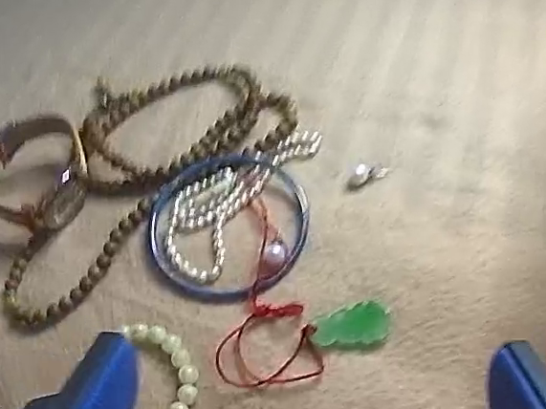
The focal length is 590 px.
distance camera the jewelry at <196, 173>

I'd estimate 27.6cm.

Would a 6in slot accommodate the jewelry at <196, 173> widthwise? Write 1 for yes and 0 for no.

1

